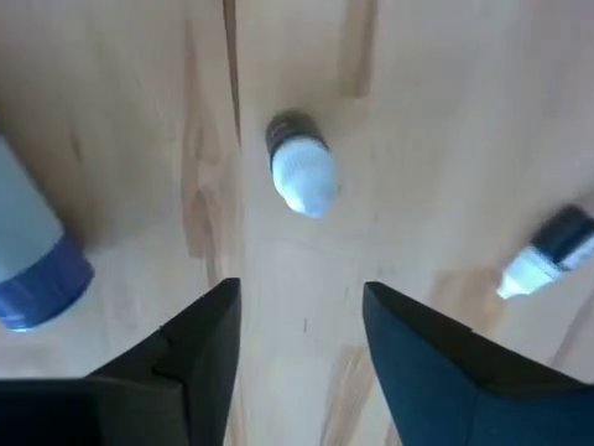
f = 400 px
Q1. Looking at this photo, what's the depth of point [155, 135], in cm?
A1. Approximately 14.9 cm.

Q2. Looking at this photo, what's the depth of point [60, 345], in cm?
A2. Approximately 19.7 cm.

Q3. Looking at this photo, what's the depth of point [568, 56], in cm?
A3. Approximately 16.2 cm.

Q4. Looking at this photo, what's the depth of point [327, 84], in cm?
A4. Approximately 15.1 cm.

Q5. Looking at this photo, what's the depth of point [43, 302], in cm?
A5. Approximately 13.4 cm.

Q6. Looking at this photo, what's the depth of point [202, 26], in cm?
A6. Approximately 13.3 cm.

